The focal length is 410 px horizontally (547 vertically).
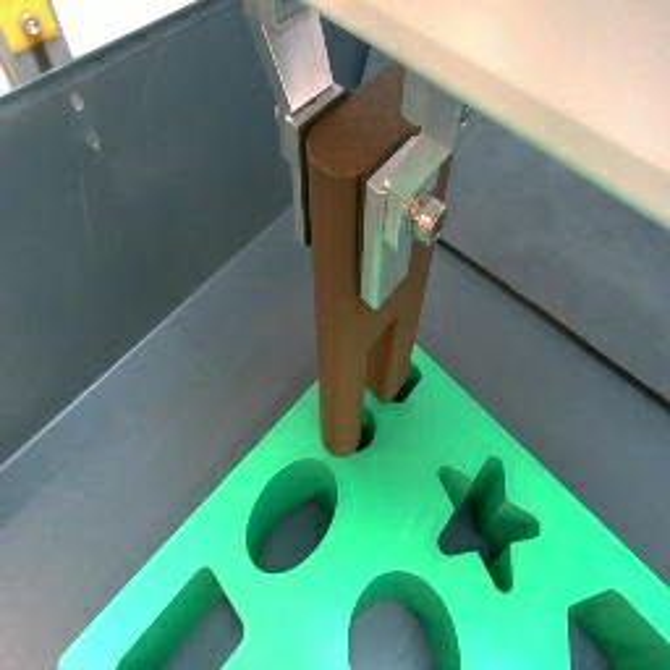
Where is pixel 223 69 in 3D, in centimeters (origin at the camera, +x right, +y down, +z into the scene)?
(-8.3, -15.8, 32.3)

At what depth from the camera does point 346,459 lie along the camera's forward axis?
0.775 feet

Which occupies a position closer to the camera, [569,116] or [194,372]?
[569,116]

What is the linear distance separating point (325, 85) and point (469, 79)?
65mm

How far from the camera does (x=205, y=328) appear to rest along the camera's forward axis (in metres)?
0.344

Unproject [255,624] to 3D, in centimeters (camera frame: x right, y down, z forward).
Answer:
(-3.5, 10.5, 19.5)

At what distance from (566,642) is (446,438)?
9.2 centimetres

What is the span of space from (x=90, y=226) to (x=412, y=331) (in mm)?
230

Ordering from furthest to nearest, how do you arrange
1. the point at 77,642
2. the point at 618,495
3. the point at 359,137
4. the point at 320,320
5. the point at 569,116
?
1. the point at 618,495
2. the point at 77,642
3. the point at 320,320
4. the point at 359,137
5. the point at 569,116

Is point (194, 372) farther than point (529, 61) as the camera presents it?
Yes

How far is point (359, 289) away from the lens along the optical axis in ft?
0.480

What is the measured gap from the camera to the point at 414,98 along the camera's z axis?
114 mm

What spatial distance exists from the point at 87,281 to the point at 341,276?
0.236 metres

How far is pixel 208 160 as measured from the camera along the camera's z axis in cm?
33.6

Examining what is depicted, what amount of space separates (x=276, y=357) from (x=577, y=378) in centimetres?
24.1

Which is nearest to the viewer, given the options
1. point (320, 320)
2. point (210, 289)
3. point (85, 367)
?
point (320, 320)

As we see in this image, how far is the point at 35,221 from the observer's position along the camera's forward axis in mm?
260

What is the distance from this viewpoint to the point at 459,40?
73mm

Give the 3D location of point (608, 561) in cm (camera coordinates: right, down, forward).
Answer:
(14.6, 8.9, 21.1)

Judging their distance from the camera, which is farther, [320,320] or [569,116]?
[320,320]

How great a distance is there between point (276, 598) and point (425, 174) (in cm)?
16.7

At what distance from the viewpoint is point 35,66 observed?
282mm

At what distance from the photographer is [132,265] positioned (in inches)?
12.40
